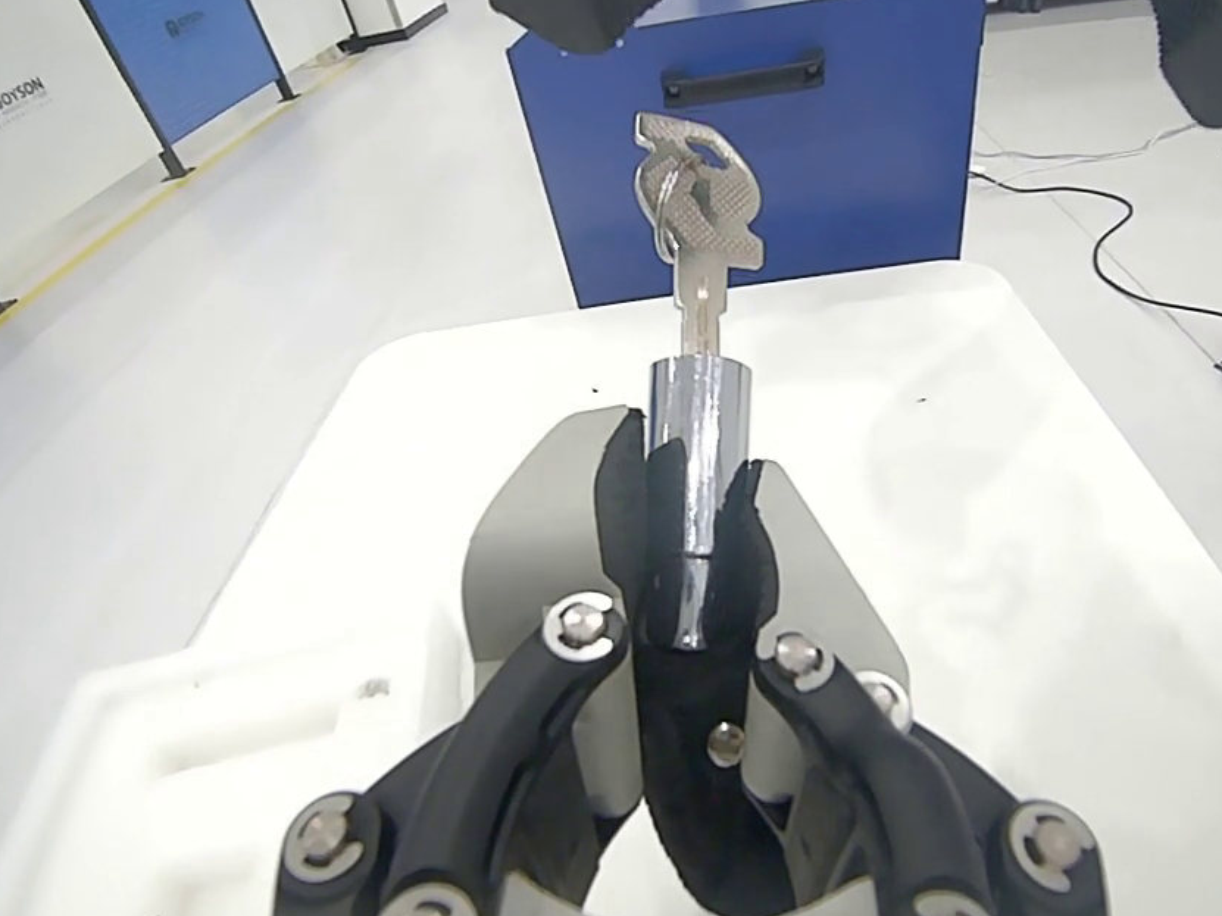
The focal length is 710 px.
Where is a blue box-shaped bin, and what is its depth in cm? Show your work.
Pixel: (827, 50)
Endpoints: (533, 138), (975, 79)
Size in pixels = sqrt((975 - 533)**2 + (138 - 79)**2) = 446 px
Real size ~ 39.5 cm
Depth = focal length * real size / size in pixels = 710 * 39.5 / 446 = 62.9 cm
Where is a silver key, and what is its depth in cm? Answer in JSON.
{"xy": [696, 190], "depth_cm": 14.0}
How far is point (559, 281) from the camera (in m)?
2.040
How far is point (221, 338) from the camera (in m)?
2.105
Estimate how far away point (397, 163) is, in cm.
310.2
